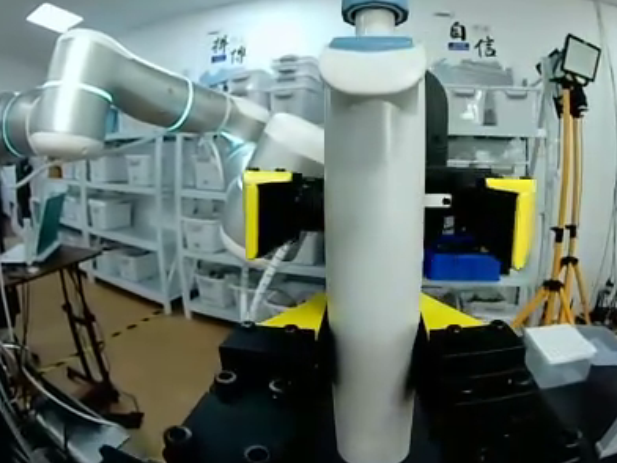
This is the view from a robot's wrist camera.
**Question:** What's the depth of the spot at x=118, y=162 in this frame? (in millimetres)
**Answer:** Estimated at 2652 mm.

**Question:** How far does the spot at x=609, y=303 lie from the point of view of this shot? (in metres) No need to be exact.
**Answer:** 1.75 m or so.

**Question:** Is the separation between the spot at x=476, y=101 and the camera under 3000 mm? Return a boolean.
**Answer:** True

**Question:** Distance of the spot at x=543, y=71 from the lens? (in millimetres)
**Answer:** Looks like 1299 mm.

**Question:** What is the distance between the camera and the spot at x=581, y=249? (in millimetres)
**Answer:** The camera is 1846 mm from the spot at x=581, y=249.

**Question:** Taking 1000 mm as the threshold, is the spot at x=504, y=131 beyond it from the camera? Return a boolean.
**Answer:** True

